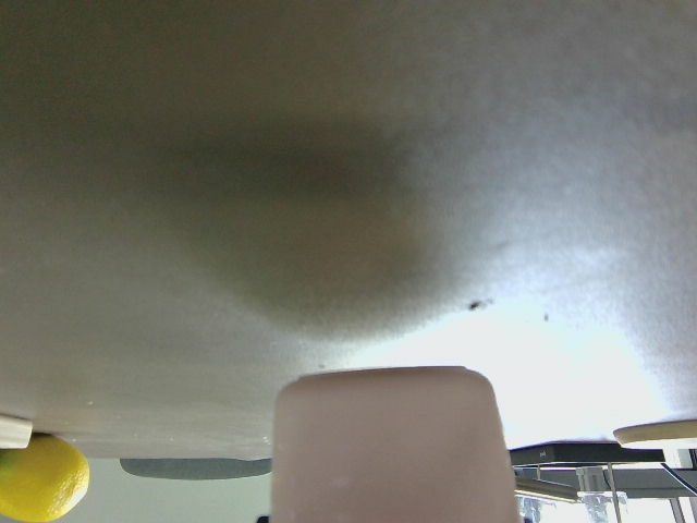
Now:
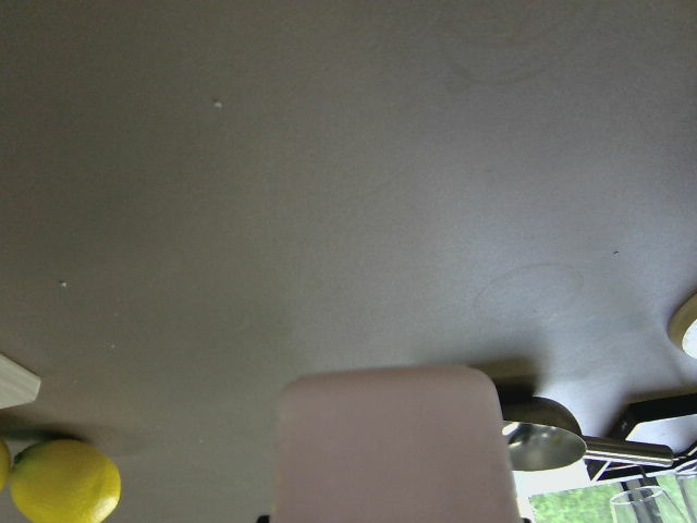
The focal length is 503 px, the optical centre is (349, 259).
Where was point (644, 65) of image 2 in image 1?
out of view
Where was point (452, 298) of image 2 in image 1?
hidden
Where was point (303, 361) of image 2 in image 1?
hidden
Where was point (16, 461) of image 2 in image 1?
out of view
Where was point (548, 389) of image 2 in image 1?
hidden
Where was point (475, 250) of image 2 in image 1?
hidden
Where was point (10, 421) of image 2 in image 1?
out of view
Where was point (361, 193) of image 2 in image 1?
hidden
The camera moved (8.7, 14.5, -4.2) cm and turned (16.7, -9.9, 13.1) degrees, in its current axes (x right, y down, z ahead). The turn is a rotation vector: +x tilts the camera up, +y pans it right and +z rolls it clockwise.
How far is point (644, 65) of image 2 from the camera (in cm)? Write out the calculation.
In image 1: out of view, so can't triangulate
Depth ≈ 20.8 cm
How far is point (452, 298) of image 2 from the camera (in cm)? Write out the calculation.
In image 1: hidden, so can't triangulate
Depth ≈ 31.6 cm
